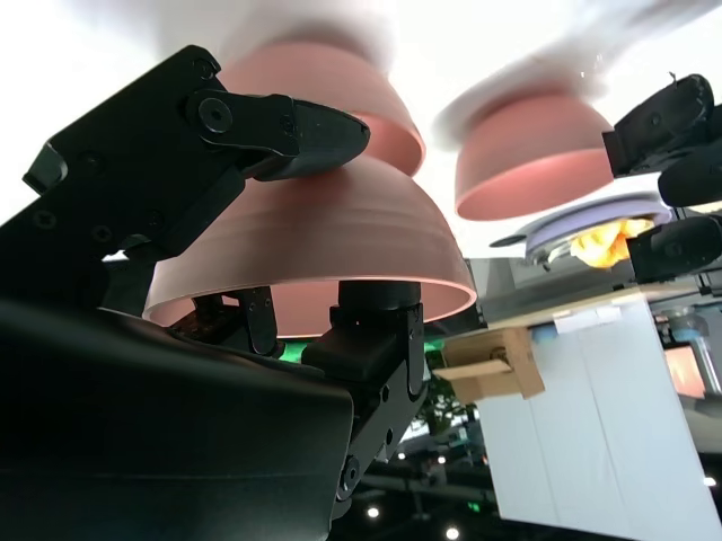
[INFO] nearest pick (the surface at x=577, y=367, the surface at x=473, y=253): The surface at x=473, y=253
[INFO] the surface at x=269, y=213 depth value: 12cm
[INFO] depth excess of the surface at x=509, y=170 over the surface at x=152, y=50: 4cm
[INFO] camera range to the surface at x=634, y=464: 172cm
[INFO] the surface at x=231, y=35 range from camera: 21cm
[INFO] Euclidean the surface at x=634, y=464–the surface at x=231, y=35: 207cm
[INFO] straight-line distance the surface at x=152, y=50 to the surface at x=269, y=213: 15cm
